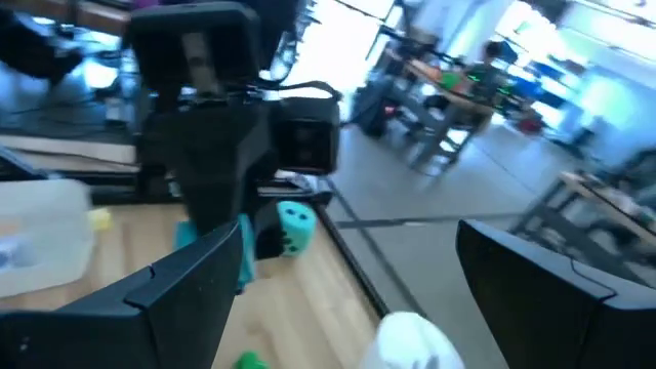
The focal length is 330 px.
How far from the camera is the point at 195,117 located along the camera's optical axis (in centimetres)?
17.4

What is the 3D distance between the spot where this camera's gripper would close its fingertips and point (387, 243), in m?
2.301

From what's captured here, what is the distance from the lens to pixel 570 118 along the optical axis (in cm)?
489.7

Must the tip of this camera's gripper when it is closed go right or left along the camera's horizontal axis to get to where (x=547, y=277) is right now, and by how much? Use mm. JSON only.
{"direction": "right", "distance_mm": 36}

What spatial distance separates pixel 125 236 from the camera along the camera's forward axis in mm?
561

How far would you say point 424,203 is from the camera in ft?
10.018

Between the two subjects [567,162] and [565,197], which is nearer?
[565,197]

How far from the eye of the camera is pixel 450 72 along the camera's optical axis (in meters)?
3.431

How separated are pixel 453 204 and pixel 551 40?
3512mm

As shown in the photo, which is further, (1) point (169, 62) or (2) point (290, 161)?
(2) point (290, 161)

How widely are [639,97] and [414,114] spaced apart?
314.4 cm

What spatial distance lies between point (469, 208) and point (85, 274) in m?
3.400

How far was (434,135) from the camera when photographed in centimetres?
356.5

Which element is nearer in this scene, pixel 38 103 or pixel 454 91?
pixel 38 103

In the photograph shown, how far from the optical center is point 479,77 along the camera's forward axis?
3.585 metres

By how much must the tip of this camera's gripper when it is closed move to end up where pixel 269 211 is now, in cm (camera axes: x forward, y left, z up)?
(12.5, 5.1, -0.1)

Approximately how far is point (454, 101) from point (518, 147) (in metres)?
2.500

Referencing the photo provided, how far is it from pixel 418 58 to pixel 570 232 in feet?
7.948

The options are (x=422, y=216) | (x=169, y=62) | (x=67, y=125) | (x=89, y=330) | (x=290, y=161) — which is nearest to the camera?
(x=89, y=330)

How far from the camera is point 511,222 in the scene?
11.542ft

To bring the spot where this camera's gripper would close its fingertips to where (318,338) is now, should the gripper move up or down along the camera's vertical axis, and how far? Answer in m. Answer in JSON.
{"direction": "down", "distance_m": 0.245}

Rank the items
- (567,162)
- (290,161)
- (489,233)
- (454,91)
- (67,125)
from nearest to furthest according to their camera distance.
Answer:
(489,233) → (290,161) → (67,125) → (454,91) → (567,162)

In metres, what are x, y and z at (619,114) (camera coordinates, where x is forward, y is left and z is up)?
(4.448, -3.940, 0.922)

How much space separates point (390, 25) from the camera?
4091mm

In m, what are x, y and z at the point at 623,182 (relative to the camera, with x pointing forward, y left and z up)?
(3.059, -2.747, -0.001)

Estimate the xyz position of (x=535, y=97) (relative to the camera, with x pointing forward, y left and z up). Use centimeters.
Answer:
(513.9, -323.8, 131.8)

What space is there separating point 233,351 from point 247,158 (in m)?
0.413
